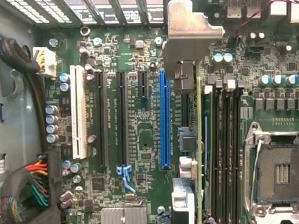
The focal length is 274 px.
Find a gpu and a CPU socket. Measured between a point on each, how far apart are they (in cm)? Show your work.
Gpu: pixel (186, 214), depth ≈ 12.6 cm
CPU socket: pixel (282, 173), depth ≈ 27.0 cm
Difference in the image plane ≈ 10.3 cm
Depth difference = 27.0 - 12.6 = 14.4 cm
Total distance = √(difference in the image plane² + depth difference²) = √(10.3² + 14.4²) = 17.7 cm
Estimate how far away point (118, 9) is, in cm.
22.0
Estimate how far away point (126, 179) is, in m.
0.257
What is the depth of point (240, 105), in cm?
26.6
